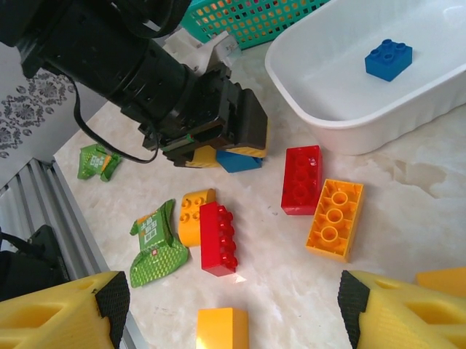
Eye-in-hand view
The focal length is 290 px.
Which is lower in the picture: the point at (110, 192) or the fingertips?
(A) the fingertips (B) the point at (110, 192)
(A)
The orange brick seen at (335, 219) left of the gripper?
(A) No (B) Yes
(A)
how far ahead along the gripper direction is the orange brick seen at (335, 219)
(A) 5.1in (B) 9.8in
(A)
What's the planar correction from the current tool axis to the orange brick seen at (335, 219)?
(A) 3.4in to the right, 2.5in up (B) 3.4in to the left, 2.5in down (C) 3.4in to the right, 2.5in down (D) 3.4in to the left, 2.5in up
(C)
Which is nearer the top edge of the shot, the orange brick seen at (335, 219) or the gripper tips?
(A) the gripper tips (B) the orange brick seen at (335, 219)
(B)
